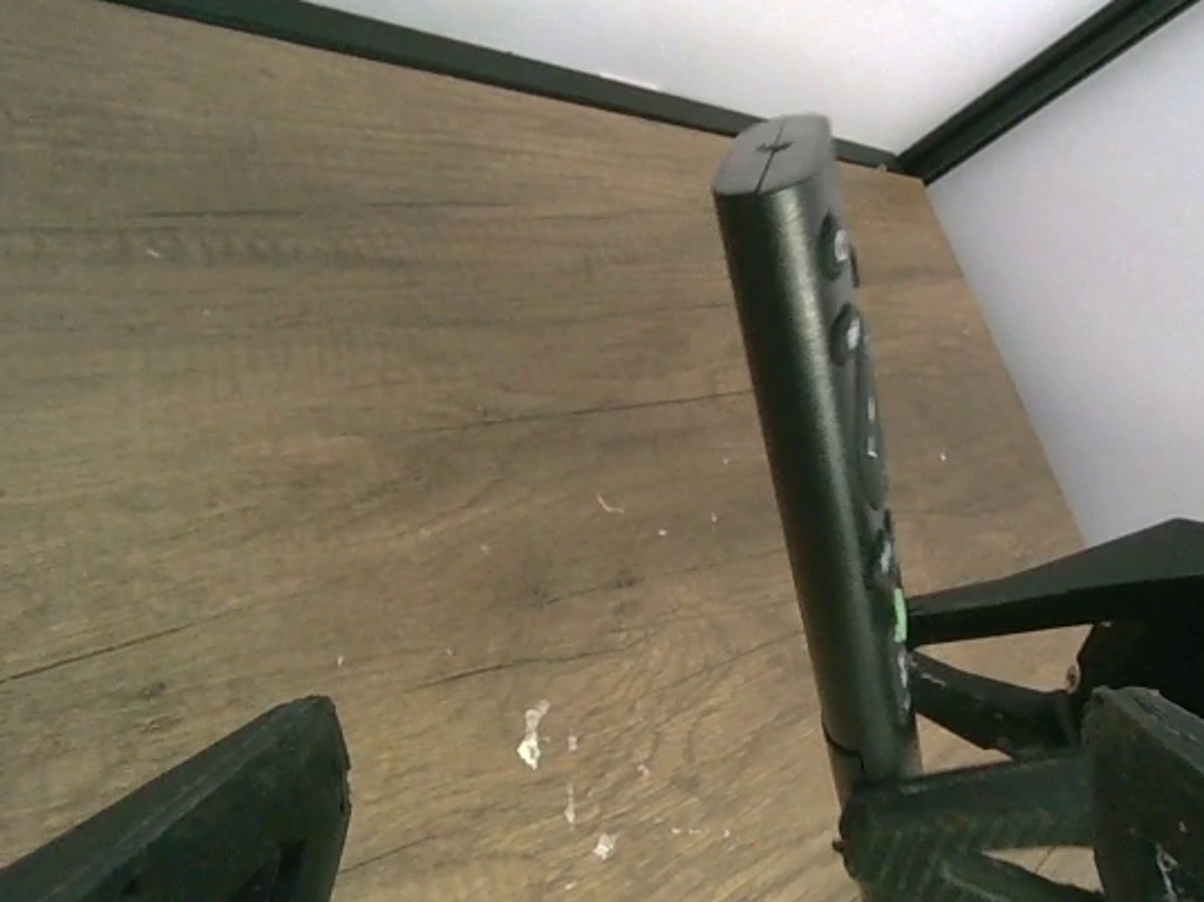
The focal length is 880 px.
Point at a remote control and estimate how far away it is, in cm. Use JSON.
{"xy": [815, 439], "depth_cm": 11.0}
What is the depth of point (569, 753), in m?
0.308
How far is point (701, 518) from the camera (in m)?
0.398
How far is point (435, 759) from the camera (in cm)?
27.6
